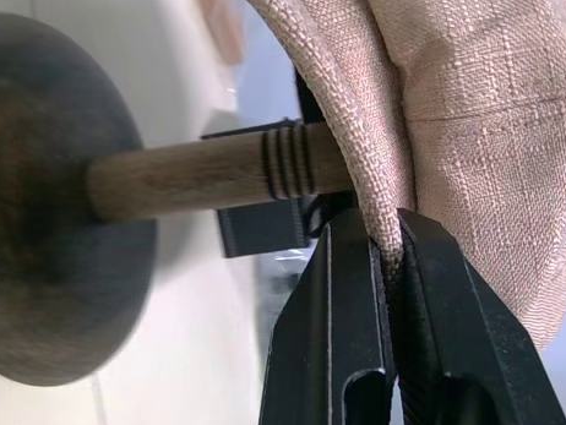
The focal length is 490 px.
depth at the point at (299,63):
75mm
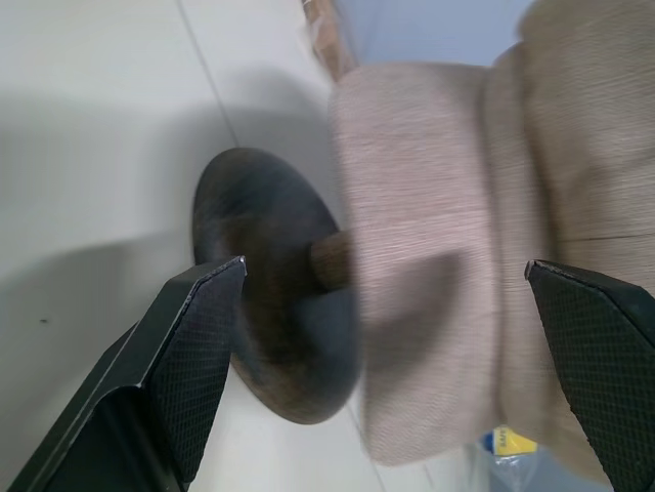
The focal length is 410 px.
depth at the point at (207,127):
206mm
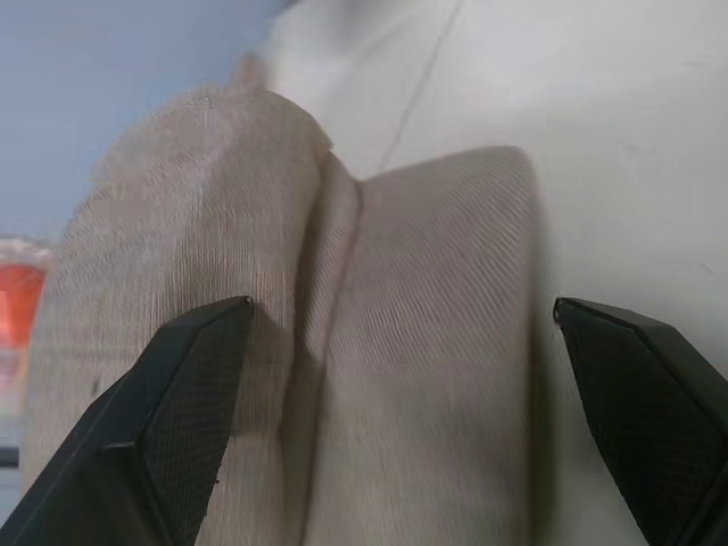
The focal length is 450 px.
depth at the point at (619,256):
102mm
